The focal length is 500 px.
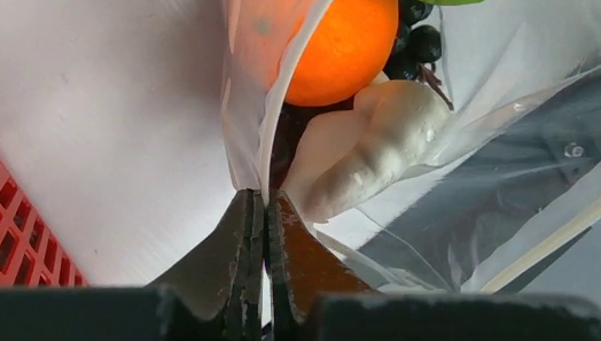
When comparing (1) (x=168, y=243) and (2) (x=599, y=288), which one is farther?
(2) (x=599, y=288)

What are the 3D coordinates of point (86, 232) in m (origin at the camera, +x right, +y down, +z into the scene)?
(-0.141, 0.041, 0.321)

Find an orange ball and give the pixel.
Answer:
(334, 31)

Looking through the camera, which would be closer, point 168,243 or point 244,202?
point 244,202

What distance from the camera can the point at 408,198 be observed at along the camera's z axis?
0.387 m

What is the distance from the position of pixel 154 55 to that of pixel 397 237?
0.225 meters

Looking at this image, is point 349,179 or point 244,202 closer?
point 244,202

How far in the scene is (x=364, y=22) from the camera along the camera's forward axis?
201 millimetres

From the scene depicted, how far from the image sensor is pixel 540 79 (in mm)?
379

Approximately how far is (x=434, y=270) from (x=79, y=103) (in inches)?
11.38

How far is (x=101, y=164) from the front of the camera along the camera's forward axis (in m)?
0.312

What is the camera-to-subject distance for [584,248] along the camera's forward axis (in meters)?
0.451

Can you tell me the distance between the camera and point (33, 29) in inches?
10.97

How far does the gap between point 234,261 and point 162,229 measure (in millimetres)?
261

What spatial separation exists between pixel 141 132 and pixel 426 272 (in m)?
0.243

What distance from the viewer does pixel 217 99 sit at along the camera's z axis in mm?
323

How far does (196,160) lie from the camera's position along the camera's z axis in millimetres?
330

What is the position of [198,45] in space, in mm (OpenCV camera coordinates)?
(-65, -80, 310)
